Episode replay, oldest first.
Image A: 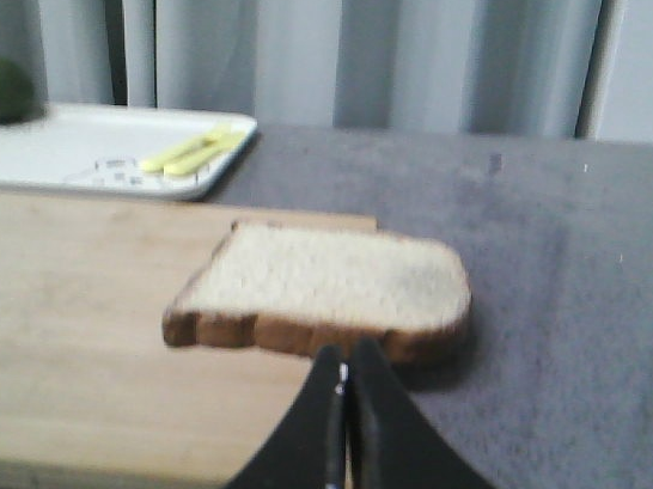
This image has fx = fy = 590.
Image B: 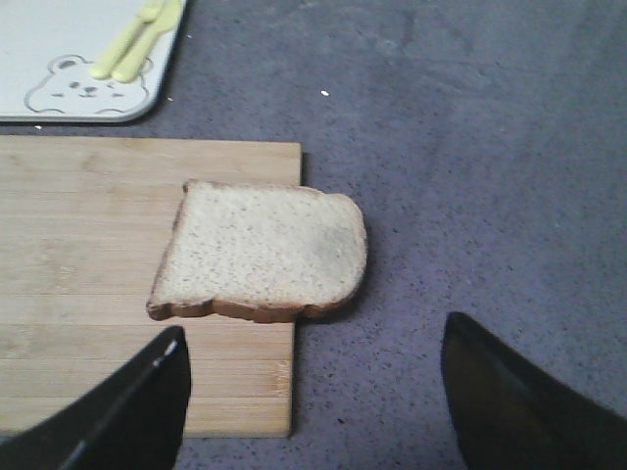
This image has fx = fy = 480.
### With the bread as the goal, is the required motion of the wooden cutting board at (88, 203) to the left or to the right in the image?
Right

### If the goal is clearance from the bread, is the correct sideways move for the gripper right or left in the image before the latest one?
Right

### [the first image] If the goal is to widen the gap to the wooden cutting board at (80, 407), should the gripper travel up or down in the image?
Up

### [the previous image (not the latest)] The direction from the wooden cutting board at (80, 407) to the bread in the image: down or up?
Up

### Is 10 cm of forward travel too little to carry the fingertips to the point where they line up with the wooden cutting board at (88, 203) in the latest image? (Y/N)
Y

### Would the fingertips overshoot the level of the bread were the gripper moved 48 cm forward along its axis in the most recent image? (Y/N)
Y

